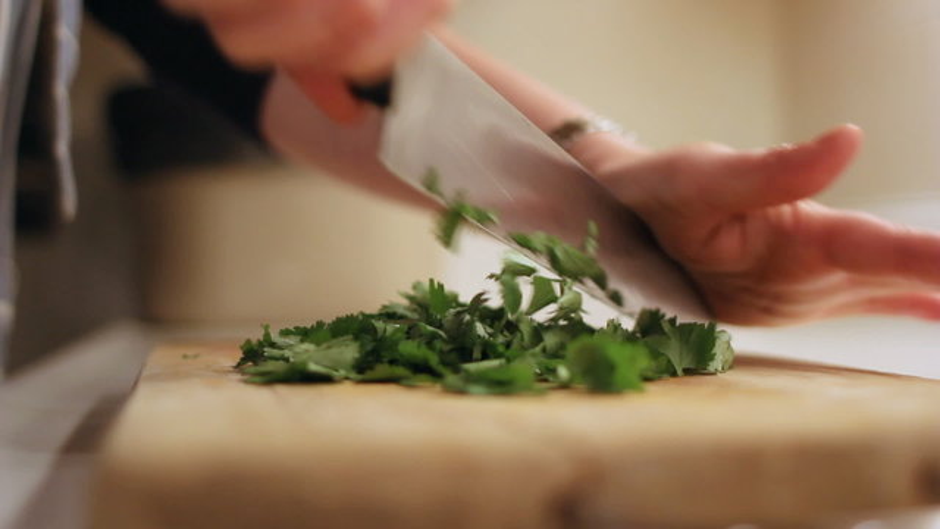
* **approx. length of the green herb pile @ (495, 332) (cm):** 18.6
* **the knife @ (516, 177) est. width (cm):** 4.8
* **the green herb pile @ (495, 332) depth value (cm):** 54.8
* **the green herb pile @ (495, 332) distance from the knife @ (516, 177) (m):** 0.085
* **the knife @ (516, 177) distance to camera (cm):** 60.4
